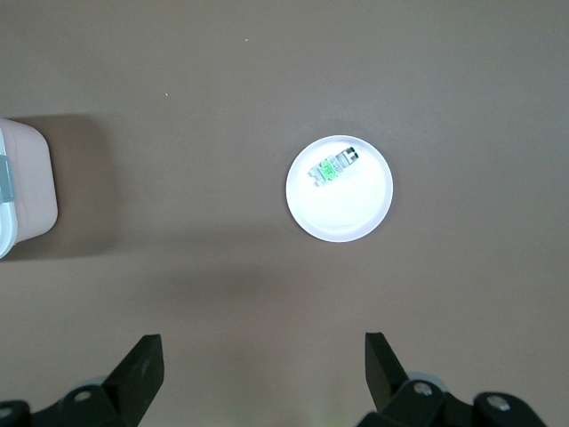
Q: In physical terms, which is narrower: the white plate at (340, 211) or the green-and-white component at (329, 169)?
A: the green-and-white component
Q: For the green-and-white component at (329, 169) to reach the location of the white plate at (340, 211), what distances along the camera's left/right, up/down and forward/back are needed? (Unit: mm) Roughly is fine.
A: right by 25 mm, down by 70 mm, forward by 33 mm
